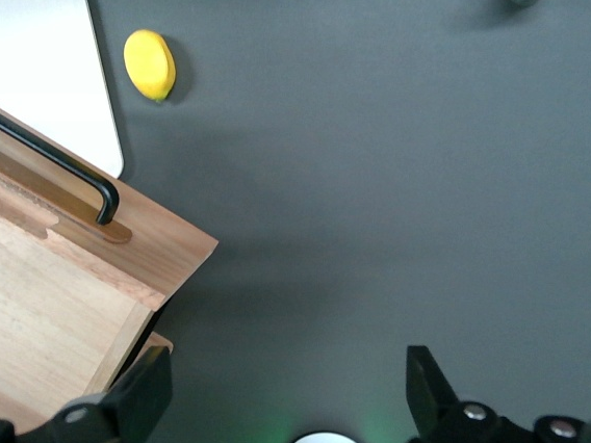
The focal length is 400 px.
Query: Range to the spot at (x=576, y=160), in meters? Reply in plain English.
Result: The distance between the lens and the spot at (x=576, y=160) is 0.533 metres.
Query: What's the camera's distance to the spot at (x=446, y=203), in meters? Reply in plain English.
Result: The spot at (x=446, y=203) sits 0.560 metres from the camera.
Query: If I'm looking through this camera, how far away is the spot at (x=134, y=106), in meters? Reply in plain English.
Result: From the lens, the spot at (x=134, y=106) is about 0.552 metres away.
